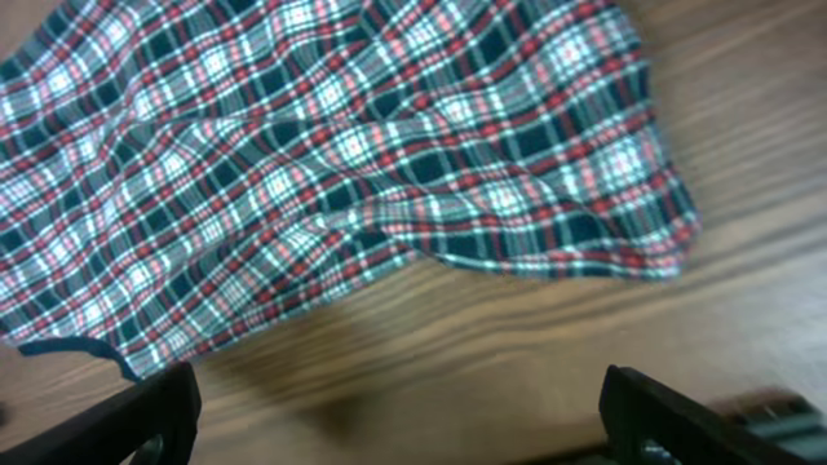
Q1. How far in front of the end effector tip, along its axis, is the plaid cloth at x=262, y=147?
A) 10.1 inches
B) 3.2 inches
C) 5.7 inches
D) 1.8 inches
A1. A)

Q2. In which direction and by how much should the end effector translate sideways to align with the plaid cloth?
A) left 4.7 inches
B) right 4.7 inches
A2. A)

